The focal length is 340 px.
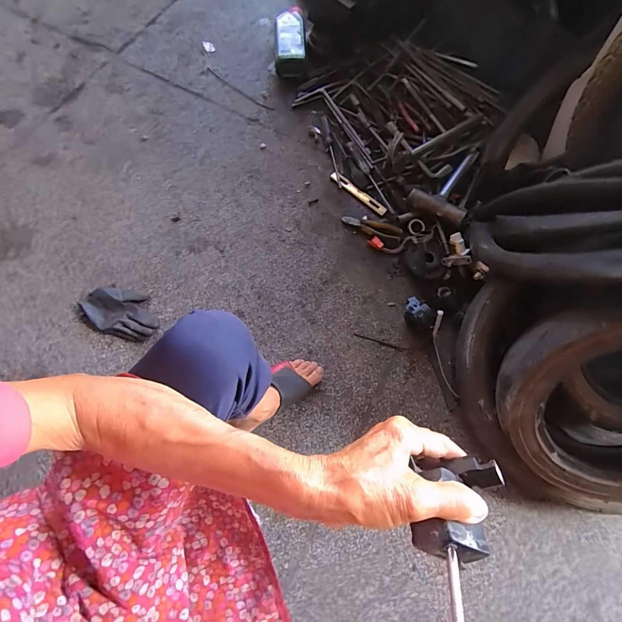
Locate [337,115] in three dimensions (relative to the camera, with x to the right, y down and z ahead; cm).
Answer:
(7.5, -55.2, 96.9)

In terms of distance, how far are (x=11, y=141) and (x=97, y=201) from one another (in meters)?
0.28

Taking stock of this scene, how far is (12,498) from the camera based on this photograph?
371mm

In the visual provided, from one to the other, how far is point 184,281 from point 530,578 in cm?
94.5

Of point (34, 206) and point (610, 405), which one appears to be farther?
point (34, 206)

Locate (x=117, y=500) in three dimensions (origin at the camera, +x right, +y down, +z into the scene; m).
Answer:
(-0.182, 0.178, 0.321)

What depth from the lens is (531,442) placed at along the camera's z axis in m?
0.59

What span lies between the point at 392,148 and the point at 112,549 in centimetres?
91.4

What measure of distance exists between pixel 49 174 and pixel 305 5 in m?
0.87

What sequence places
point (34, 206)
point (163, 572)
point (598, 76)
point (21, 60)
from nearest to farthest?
point (163, 572), point (598, 76), point (34, 206), point (21, 60)

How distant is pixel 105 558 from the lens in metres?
0.31

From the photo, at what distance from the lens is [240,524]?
0.39 metres

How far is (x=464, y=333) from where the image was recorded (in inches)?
27.51

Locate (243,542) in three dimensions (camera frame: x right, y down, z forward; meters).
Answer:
(-0.077, 0.264, 0.391)

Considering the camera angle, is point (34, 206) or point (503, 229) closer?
point (503, 229)

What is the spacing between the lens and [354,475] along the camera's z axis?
0.741 feet

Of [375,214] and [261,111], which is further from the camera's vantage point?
[261,111]

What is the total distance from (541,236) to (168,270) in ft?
2.52

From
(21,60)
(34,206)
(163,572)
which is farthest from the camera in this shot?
(21,60)

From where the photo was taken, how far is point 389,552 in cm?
66.5

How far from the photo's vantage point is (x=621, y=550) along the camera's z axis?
2.249 ft

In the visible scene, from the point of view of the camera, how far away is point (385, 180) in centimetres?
90.5

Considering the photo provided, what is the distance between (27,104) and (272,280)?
78.6 cm
